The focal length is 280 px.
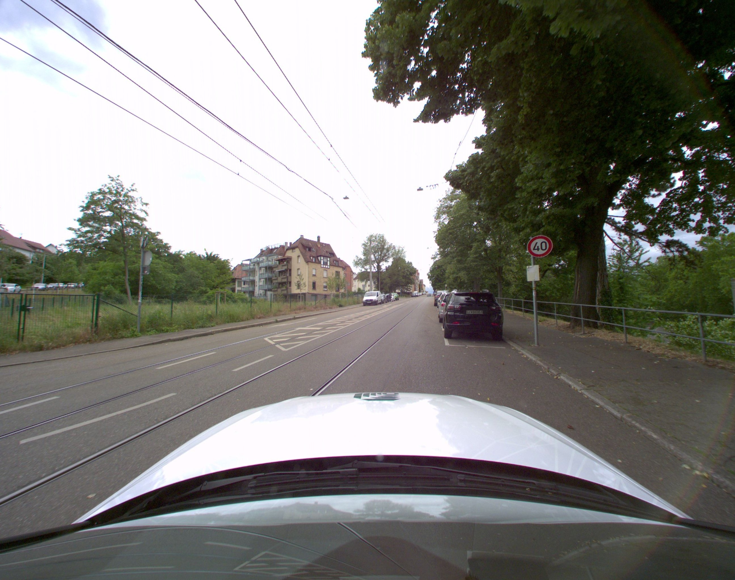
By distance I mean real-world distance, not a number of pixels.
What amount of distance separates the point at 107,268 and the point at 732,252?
104650mm

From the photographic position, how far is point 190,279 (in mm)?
52452

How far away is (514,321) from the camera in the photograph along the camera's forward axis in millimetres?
13128

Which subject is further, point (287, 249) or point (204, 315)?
point (287, 249)

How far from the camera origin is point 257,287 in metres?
76.6

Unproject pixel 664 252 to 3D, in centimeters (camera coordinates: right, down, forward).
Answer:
(1527, -186, 1439)

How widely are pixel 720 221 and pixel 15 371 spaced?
72.7 ft

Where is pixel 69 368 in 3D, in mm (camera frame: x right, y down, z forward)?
(-6658, 1735, 6038)

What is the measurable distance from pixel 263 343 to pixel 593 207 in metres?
12.1

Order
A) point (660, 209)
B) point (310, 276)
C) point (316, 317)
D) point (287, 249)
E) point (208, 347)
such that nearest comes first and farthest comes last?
point (208, 347) → point (660, 209) → point (316, 317) → point (310, 276) → point (287, 249)

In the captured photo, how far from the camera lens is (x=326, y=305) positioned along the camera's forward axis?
2821 cm

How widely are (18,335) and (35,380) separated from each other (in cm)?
489

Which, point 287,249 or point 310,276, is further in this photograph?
point 287,249

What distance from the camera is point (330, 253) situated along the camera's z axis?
2838 inches

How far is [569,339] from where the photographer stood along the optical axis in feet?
25.7

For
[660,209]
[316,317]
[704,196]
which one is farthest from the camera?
[316,317]

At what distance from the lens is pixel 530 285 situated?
129ft

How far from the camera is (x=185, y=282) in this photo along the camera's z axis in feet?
171

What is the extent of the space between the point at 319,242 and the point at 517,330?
64948 millimetres

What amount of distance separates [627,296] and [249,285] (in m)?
76.8

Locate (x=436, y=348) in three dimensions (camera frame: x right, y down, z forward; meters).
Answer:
(1.71, 1.58, 7.36)

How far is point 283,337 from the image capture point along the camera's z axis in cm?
972

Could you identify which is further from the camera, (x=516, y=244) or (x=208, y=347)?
(x=516, y=244)
